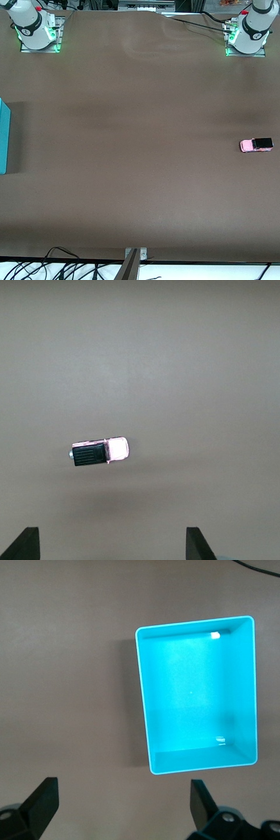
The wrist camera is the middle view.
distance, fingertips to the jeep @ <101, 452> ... 38 cm
